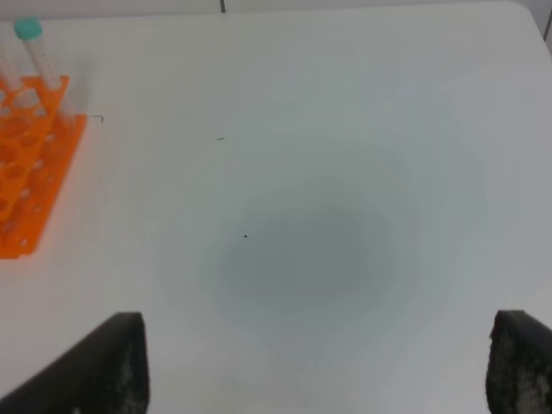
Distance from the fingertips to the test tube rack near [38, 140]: 42.9 cm.
